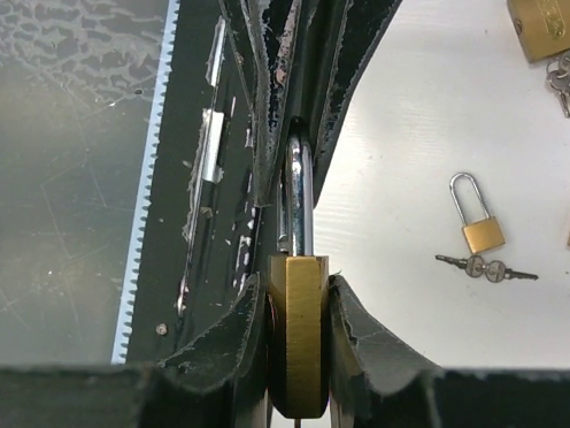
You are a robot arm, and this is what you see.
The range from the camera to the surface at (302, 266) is 11.0 centimetres.
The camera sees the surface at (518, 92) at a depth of 39.8 centimetres.
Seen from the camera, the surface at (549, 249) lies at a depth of 38.0 centimetres.
